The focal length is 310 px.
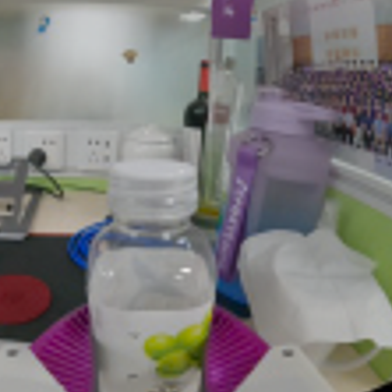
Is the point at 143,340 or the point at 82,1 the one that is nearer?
the point at 143,340

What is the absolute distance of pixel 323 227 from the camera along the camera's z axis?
26.5cm

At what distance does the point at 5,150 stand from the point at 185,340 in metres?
0.602

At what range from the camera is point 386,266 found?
0.767 feet

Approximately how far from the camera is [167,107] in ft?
2.128

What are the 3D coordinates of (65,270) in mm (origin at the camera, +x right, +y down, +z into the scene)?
(-157, 93, 347)

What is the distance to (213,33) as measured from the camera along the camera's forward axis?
38.9 centimetres

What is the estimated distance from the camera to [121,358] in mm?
104

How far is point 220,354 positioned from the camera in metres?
0.100

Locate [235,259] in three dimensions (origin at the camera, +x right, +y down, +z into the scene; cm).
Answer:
(3.8, 6.0, 28.8)

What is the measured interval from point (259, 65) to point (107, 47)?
32.0cm

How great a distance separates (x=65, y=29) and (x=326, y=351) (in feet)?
2.225

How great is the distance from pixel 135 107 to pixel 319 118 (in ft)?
1.501

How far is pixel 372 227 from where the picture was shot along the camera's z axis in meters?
0.256

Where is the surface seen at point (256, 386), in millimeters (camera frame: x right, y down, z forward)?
(20, 57, 79)

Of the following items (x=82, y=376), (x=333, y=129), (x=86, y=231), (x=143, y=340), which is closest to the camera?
(x=82, y=376)

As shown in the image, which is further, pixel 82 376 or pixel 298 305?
pixel 298 305

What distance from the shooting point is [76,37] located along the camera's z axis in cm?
54.2

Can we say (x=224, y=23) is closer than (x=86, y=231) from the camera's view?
Yes

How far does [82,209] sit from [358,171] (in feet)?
1.473

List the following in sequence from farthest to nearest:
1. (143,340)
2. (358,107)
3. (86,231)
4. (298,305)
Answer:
(86,231) → (358,107) → (298,305) → (143,340)

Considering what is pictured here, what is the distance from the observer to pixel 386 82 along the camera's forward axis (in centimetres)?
22.5

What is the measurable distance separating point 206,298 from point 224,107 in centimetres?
41.5
